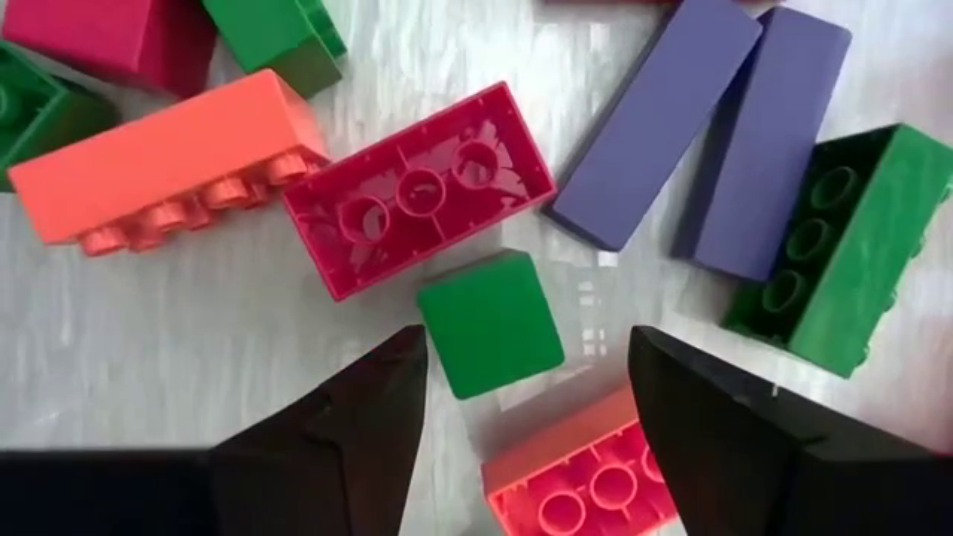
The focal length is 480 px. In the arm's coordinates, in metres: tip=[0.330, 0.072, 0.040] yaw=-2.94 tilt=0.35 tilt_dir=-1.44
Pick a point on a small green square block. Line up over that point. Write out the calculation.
Small green square block: pixel (490, 323)
Spot straight below the gripper: (520, 342)
Offset right in the picture ≈ -0.007 m
Offset up in the picture ≈ 0.005 m
Picture right, in the arm's axes = (cos(yaw), sin(yaw)) = (cos(-2.94), sin(-2.94)) = (-0.980, -0.200)
Picture up, in the arm's axes = (-sin(yaw), cos(yaw)) = (0.200, -0.980)
Move = offset right · picture right + offset up · picture up = -0.007 · (-0.980, -0.200) + 0.005 · (0.200, -0.980) = (0.008, -0.003) m
Goal = tip + move = (0.330, 0.072) + (0.008, -0.003) = (0.338, 0.069) m
Distance to move = √(0.008² + (-0.003)²) = 0.009 m
Lined up before the move (within 0.02 m)? 0.009 < 0.02, so yes
